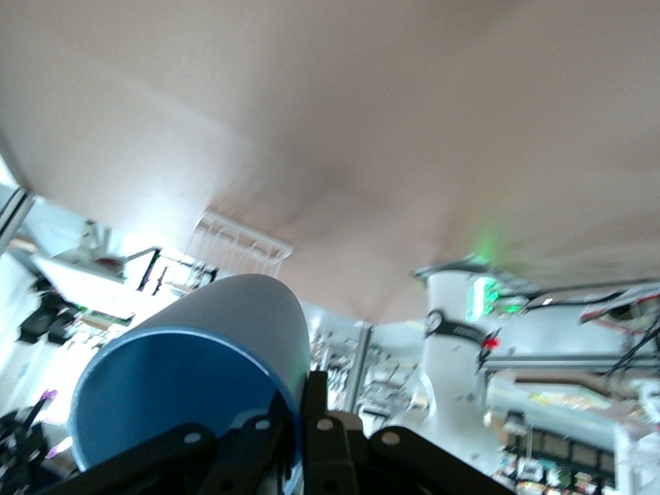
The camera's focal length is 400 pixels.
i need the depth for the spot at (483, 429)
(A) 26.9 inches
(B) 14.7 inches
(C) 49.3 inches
A
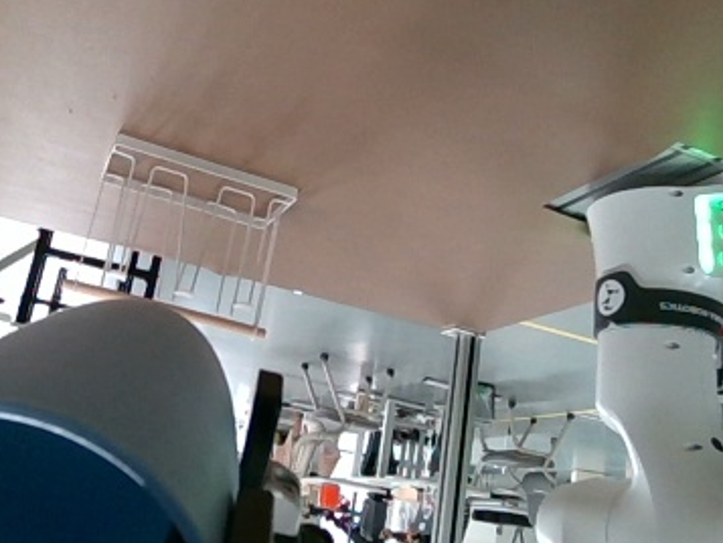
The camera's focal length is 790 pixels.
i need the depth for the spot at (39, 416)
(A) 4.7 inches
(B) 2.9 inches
A
